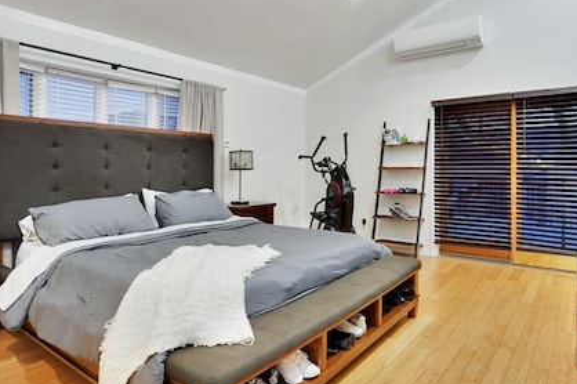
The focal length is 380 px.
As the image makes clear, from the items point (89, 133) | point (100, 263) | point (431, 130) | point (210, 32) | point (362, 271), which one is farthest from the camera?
point (431, 130)

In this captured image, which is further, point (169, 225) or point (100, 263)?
point (169, 225)

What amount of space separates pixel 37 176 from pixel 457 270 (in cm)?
403

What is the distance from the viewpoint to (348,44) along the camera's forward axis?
4.90 m

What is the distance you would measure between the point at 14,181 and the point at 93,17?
1.50 metres

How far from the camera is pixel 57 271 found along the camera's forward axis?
213 cm

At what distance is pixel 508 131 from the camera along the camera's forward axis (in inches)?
168

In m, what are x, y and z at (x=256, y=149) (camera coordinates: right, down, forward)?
(-0.43, -0.57, 5.00)

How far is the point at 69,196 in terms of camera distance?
10.1ft

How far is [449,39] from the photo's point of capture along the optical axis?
431cm

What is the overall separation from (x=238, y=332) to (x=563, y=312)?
106 inches

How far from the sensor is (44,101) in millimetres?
3136

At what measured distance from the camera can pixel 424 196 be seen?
483cm

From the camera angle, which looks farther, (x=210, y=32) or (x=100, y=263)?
(x=210, y=32)

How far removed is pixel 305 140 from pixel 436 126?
77.5 inches

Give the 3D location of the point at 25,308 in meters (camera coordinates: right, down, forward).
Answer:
(-1.45, 0.63, 2.13)

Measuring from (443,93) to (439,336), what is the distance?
310 centimetres

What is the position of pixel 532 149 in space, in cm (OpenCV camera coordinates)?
(265, -47, 416)

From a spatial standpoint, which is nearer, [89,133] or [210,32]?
[89,133]

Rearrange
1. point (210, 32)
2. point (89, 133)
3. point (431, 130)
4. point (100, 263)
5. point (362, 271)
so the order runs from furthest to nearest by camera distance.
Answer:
point (431, 130) > point (210, 32) > point (89, 133) > point (362, 271) > point (100, 263)

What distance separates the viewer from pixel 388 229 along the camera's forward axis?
5.18 meters

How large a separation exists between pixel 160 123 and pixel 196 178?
700mm

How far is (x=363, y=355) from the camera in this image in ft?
7.60
